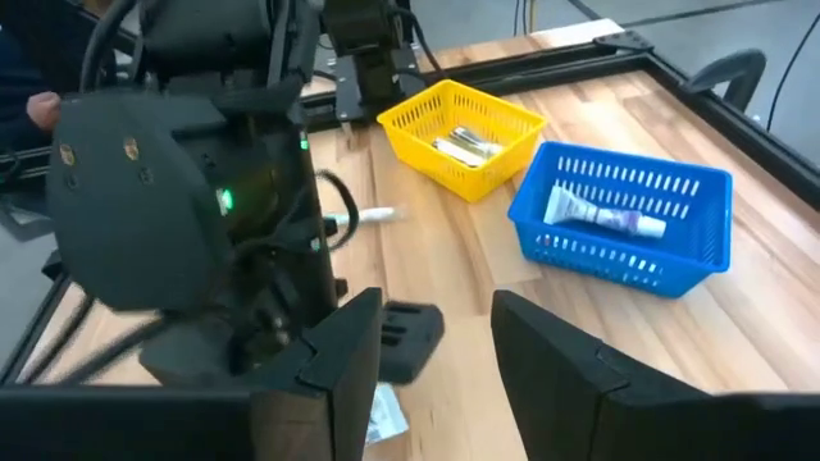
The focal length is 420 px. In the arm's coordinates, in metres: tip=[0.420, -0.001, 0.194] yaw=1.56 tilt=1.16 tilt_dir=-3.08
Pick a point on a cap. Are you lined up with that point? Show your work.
Cap: pixel (650, 226)
Going straight down, the gripper lands: below the picture
Gap right in the picture ~ 0.174 m
Gap up in the picture ~ 0.196 m
Picture right, in the arm's axes = (cos(yaw), sin(yaw)) = (cos(1.56), sin(1.56)) = (0.011, 1.000)
Picture up, in the arm's axes = (-sin(yaw), cos(yaw)) = (-1.000, 0.011)
Move = gap right * picture right + gap up * picture up = 0.174 * (0.011, 1.000) + 0.196 * (-1.000, 0.011) = (-0.194, 0.176) m
New position = tip + move = (0.420, -0.001) + (-0.194, 0.176) = (0.226, 0.175) m
Length of the move = sqrt((-0.194)**2 + 0.176**2) = 0.262 m
Lined up (within 0.02 m)? 0.262 >= 0.02, so no
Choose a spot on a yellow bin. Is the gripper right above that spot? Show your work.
Yellow bin: pixel (451, 104)
Going straight down, the gripper lands: below the picture
Gap right in the picture ~ 0.018 m
Gap up in the picture ~ 0.406 m
Picture right, in the arm's axes = (cos(yaw), sin(yaw)) = (cos(1.56), sin(1.56)) = (0.011, 1.000)
Picture up, in the arm's axes = (-sin(yaw), cos(yaw)) = (-1.000, 0.011)
Move = gap right * picture right + gap up * picture up = 0.018 * (0.011, 1.000) + 0.406 * (-1.000, 0.011) = (-0.406, 0.022) m
New position = tip + move = (0.420, -0.001) + (-0.406, 0.022) = (0.014, 0.021) m
Length of the move = sqrt((-0.406)**2 + 0.022**2) = 0.407 m
Lined up (within 0.02 m)? 0.407 >= 0.02, so no
